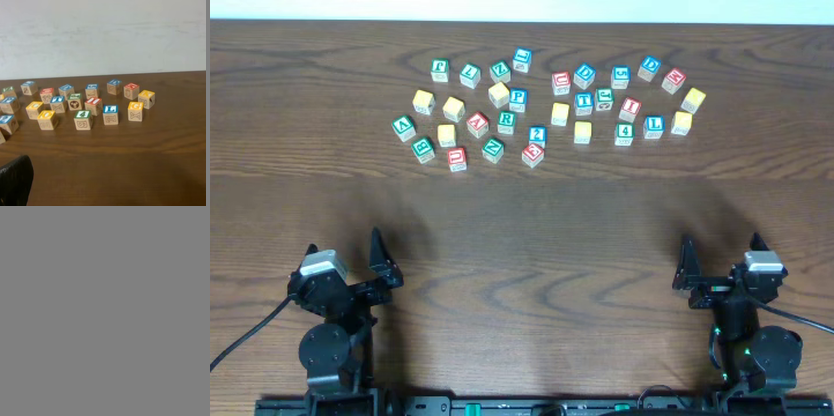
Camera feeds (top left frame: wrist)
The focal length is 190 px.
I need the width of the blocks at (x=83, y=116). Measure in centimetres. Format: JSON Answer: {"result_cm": 3.6}
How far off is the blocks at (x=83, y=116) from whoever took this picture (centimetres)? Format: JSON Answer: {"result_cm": 37.4}
